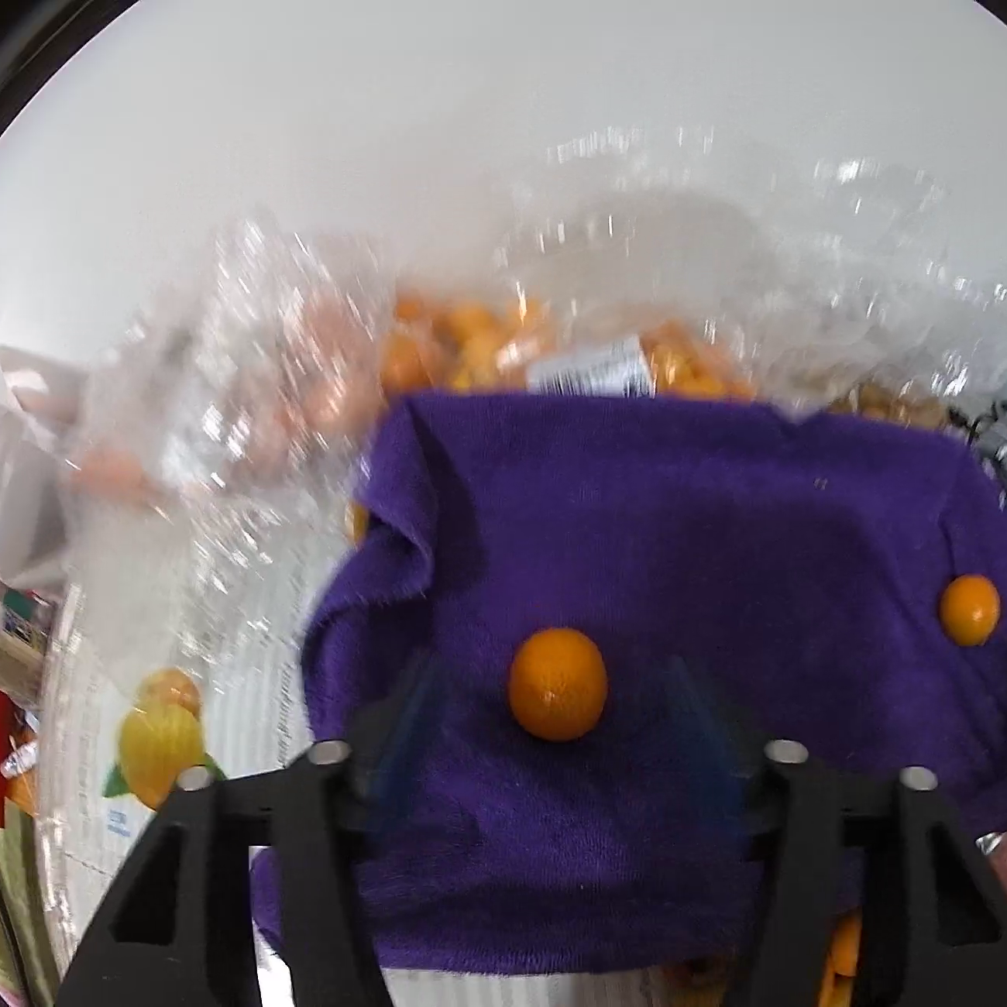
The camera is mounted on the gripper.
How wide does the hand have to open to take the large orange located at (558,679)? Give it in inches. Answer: 1.2 inches
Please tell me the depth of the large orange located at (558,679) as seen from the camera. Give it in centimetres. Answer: 13.9 centimetres
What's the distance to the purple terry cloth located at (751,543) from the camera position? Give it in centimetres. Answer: 20.0 centimetres
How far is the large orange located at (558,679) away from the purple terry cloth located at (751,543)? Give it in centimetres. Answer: 11.3 centimetres
